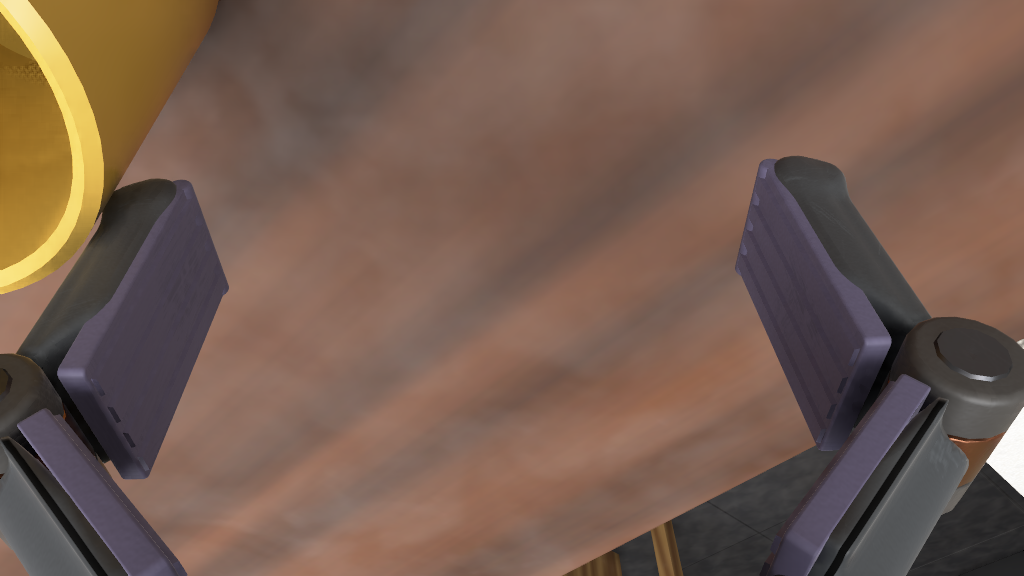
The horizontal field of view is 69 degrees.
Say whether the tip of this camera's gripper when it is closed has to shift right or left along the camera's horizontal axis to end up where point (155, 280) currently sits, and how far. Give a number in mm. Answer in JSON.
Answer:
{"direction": "left", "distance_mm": 48}

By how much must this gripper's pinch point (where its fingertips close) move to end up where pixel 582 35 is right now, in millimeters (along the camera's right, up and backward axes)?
(22, 46, -36)

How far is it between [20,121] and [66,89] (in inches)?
2.74

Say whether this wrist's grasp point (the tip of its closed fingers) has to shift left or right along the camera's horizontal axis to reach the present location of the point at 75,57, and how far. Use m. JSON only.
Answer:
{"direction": "left", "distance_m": 0.050}

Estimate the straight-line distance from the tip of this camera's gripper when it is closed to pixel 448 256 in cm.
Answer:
8.0

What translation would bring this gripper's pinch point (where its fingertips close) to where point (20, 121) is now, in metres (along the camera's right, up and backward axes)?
(-0.093, 0.022, -0.014)

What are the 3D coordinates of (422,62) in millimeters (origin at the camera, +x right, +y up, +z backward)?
(-21, 53, -175)

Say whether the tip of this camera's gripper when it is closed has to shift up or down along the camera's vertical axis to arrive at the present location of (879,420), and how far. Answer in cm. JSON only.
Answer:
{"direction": "down", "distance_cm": 2.7}

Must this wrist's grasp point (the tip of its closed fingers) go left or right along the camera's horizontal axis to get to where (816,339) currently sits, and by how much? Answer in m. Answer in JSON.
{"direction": "right", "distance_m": 0.050}

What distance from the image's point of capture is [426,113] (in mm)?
184

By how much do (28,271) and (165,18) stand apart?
4.6cm

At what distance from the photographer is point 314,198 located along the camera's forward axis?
0.655ft

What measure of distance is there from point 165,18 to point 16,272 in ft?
0.154

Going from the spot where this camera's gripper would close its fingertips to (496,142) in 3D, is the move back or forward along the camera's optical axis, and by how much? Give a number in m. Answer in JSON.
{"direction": "forward", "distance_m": 0.054}

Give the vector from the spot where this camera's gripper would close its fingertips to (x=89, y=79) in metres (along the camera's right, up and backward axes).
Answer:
(-0.050, 0.015, 0.038)

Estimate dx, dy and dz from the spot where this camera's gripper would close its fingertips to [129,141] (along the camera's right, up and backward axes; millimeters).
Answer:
(-53, 11, 21)

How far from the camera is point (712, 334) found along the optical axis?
0.240 meters

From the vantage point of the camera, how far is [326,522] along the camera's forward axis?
12.08 inches

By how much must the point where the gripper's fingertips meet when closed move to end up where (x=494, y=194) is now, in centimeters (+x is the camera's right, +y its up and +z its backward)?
(0.1, 1.3, -6.5)

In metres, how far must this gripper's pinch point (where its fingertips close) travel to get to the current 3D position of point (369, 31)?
0.063
